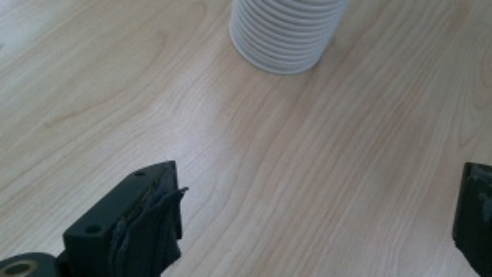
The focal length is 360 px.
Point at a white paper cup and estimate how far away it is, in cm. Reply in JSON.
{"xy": [287, 12], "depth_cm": 20.7}
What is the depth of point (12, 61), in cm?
21.0
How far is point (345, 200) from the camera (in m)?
0.23
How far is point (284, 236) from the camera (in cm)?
21.0
